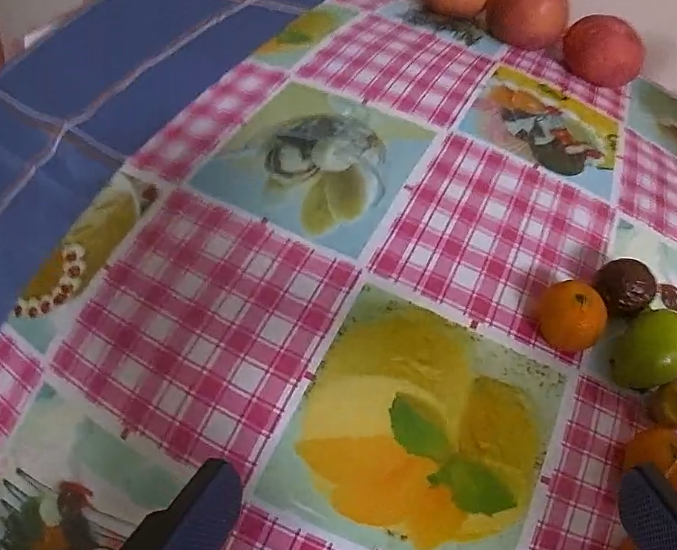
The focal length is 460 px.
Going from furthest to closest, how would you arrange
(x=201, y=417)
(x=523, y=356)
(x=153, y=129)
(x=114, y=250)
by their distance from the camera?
(x=153, y=129) → (x=114, y=250) → (x=523, y=356) → (x=201, y=417)

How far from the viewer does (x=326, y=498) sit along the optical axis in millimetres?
175

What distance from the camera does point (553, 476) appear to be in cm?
18.0

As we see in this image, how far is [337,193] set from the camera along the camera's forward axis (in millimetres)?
260

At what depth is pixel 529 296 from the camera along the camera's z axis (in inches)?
9.07

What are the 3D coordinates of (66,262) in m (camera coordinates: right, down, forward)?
(-0.160, -0.012, 0.232)

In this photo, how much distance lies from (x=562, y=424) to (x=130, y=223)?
0.259 metres

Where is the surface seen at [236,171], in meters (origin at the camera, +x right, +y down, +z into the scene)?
(-0.063, -0.063, 0.268)

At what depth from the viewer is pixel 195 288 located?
0.225m

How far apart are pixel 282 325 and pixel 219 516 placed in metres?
0.129

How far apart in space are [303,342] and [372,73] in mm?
219

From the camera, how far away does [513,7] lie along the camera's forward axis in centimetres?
34.3

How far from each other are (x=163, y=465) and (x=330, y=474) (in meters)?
0.076

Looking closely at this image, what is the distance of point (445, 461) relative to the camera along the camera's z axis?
184 mm

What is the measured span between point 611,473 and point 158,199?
0.290 m

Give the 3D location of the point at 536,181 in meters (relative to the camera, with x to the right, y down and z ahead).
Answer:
(0.127, -0.064, 0.274)

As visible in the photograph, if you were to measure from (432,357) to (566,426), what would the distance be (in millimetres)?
76

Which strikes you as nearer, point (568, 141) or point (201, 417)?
point (201, 417)

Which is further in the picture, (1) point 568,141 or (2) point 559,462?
(1) point 568,141

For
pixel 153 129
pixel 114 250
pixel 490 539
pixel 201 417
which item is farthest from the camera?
pixel 153 129

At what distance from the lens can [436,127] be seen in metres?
0.294

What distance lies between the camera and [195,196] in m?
0.257

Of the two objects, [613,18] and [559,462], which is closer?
[559,462]
